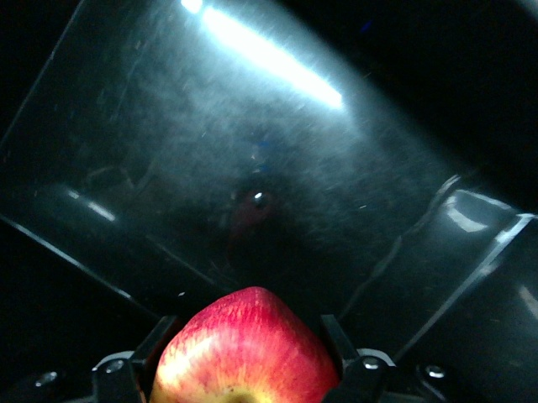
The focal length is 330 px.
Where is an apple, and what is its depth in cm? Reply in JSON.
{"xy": [244, 350], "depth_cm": 10.8}
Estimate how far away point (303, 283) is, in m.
0.224
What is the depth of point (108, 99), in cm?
19.7
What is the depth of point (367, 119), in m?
0.200
